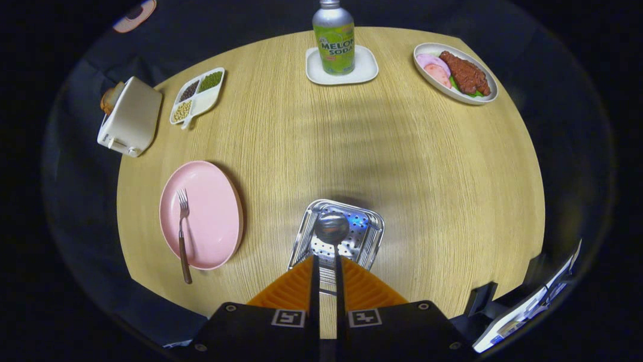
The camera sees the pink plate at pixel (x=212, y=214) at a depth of 298 millimetres.
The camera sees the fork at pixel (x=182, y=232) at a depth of 279 millimetres.
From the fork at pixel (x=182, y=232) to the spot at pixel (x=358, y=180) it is 323 millimetres.
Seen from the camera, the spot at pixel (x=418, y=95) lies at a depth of 286 millimetres.
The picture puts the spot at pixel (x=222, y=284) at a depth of 279 millimetres.
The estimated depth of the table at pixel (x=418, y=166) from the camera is 265 millimetres.
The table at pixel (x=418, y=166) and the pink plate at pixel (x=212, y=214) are 346 millimetres apart.
